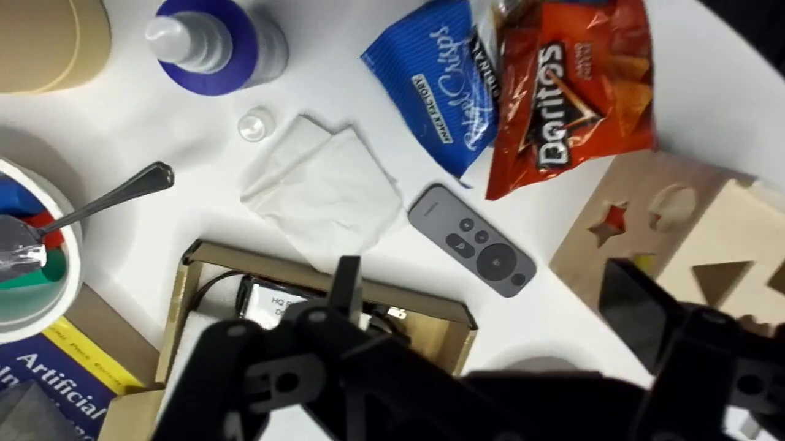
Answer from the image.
> How far back from the lens is the remote at [472, 239], in cm? No need to be exact.
42
> How far back from the lens is the paper towel at [331, 189], in cm? No need to be exact.
40
> How far back from the lens is the white table at [184, 221], in cm? No need to be exact.
40
> The remote at [472, 239]: how wide, in cm? No need to be exact.
5
> Please determine how far apart the white table at [184, 221] and the remote at [472, 239] are. Measure in cm. No need to be exact.
26
